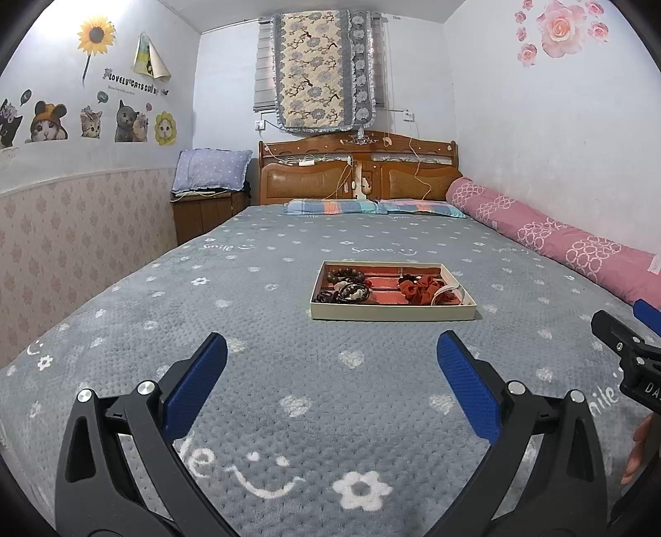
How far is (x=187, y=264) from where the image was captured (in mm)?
750

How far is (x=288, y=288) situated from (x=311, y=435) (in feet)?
1.31

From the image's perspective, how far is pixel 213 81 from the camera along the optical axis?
1.86 metres

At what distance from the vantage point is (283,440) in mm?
224

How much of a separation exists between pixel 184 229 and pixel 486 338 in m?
2.21

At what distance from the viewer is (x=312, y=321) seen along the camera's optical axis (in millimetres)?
472

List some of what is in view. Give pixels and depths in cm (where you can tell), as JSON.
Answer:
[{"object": "shallow cream tray", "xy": [392, 312], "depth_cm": 46.0}, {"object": "grey flowered blanket", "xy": [289, 371], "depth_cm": 34.0}, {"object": "pink rolled quilt", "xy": [557, 235]}, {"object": "wooden headboard", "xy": [355, 173], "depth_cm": 202.9}, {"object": "bedside cabinet", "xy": [202, 210], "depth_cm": 186.6}]

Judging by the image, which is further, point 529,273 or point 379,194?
point 379,194

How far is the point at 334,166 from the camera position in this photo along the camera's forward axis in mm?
2034

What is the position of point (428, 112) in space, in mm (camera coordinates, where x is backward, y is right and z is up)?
(-1946, 909, 1402)

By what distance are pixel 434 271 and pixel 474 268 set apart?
0.18 m

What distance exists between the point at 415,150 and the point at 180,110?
2199 mm

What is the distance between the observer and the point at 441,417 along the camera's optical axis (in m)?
0.25

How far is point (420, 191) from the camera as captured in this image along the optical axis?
199.3cm

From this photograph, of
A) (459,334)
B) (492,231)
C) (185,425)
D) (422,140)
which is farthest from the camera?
(422,140)

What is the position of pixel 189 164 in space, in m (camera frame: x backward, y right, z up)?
(-1.844, -1.221, 0.851)

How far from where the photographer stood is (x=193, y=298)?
52.7 cm

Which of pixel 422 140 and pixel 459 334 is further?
pixel 422 140
